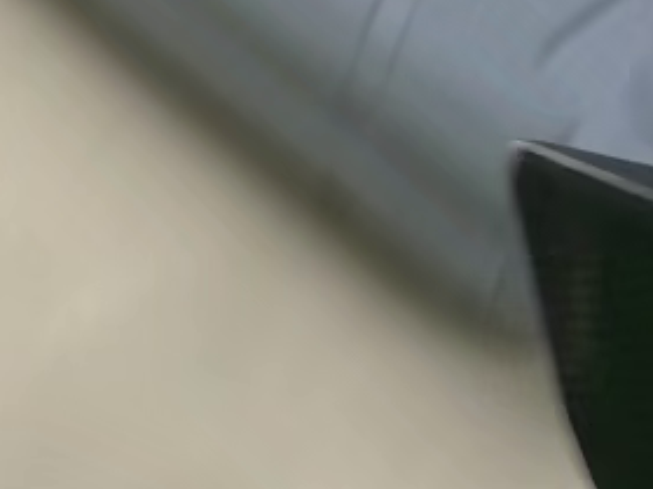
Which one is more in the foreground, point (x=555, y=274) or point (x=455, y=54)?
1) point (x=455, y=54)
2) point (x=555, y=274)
2) point (x=555, y=274)
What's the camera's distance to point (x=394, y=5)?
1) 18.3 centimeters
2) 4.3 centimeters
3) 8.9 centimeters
1) 18.3 centimeters
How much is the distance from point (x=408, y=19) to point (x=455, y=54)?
1.2 centimeters
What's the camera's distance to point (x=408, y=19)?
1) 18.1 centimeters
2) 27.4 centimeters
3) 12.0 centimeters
1) 18.1 centimeters
